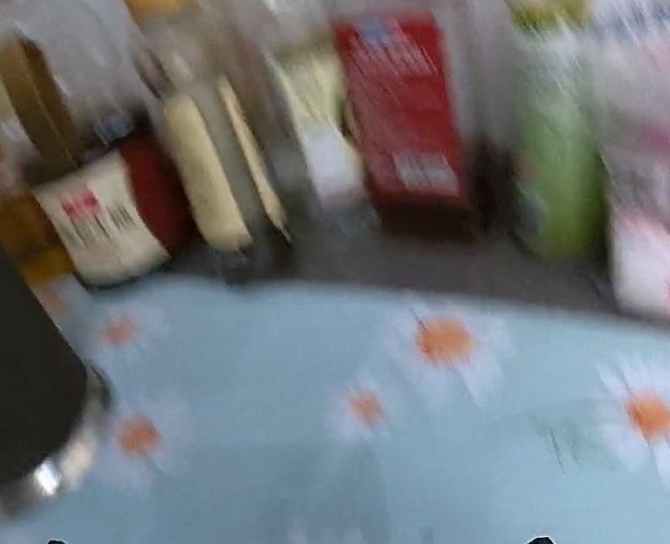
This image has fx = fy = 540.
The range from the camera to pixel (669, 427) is 0.191 m.
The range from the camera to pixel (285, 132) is 0.302 m.
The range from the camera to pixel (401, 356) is 0.258 m.
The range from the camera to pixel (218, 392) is 0.265 m.
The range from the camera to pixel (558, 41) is 0.225 m.
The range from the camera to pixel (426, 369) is 0.247 m.
